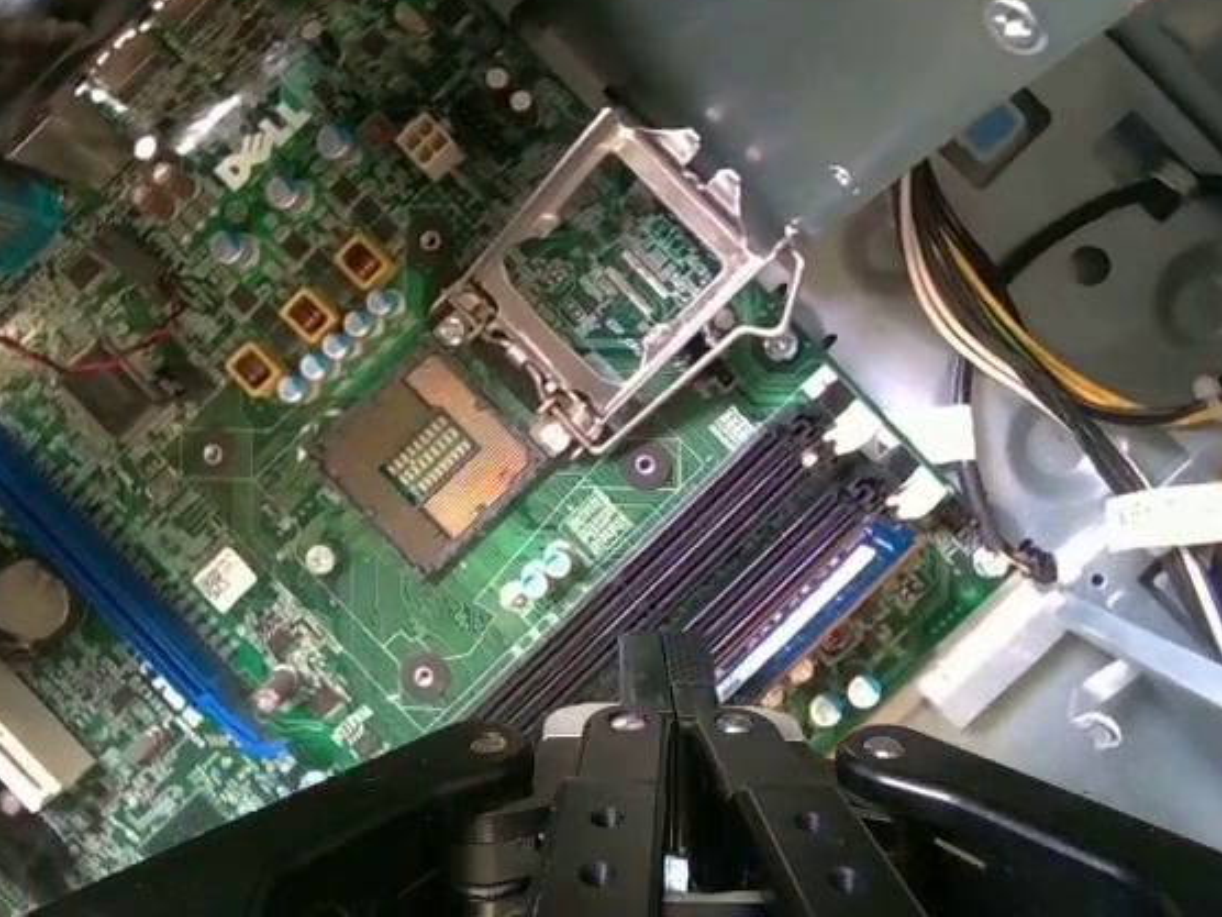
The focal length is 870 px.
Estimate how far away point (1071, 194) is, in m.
0.215
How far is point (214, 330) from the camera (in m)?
0.213
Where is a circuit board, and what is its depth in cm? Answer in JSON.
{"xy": [227, 489], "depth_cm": 21.4}
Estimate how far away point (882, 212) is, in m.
0.217
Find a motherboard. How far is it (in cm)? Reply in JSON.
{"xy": [403, 357], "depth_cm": 21.2}
